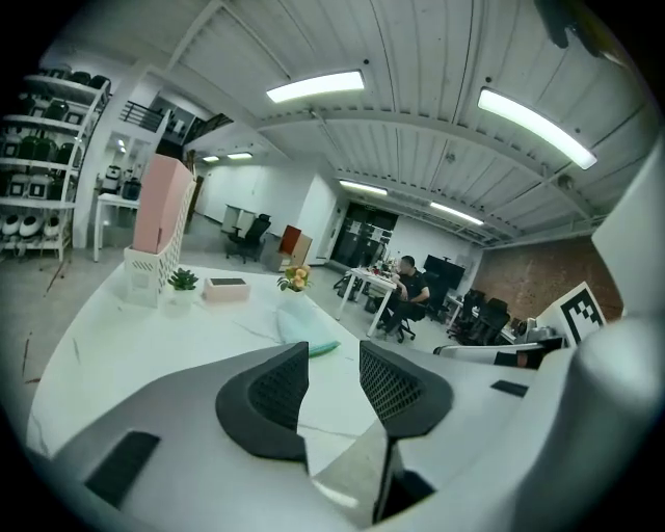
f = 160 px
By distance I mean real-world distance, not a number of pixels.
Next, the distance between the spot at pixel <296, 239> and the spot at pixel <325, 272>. 1.52 m
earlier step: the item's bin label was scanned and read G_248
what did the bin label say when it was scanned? the bin label read G_248.
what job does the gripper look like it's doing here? handling a soft item on a table
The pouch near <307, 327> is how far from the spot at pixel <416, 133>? 2.68 m
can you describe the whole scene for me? a gripper with two dark textured fingers is reaching over a white marbled table that holds small plants, a pink box and a soft pale teal item. behind it is a big open workspace with a person sitting at a desk, some office chairs and a shelf full of gear on the left. long bright lights hang from a ribbed white ceiling.
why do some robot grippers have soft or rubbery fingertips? soft tips add grip and bend around objects, so things are less likely to slip or get damaged.
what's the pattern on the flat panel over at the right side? it has a blocky black and white square marker printed on it.
